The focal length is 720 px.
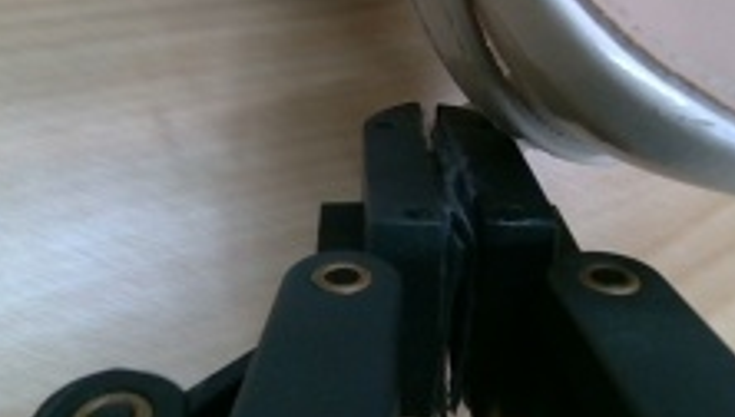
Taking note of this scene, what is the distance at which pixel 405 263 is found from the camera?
78mm

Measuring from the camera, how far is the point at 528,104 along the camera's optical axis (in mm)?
90

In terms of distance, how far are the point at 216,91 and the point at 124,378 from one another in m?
0.061

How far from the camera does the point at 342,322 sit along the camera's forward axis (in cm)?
6.8

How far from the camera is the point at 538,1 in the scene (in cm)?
7.5

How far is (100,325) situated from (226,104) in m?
0.039

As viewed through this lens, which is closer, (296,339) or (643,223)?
(296,339)

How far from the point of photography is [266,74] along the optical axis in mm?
118

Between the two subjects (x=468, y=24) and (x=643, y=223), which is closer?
(x=468, y=24)

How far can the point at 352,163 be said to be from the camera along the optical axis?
11.9 cm

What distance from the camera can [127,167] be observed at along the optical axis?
0.106 meters

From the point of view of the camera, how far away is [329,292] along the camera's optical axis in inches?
2.82

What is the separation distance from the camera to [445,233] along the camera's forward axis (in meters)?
0.079

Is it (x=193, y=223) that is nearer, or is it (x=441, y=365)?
(x=441, y=365)

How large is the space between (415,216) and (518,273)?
0.012m

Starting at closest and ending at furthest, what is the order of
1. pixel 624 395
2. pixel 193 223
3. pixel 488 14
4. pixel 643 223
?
pixel 624 395
pixel 488 14
pixel 193 223
pixel 643 223

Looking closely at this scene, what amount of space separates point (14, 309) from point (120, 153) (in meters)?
0.026

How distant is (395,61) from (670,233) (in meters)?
0.062

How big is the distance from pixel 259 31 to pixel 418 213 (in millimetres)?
57

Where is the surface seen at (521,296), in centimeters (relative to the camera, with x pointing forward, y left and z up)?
(7.9, -1.7, -0.9)

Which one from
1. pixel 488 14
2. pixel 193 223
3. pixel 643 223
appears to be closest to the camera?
pixel 488 14

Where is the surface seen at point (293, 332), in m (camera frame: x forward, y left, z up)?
(0.066, 0.007, -0.011)

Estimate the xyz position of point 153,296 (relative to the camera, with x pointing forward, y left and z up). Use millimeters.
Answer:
(103, 30, -12)
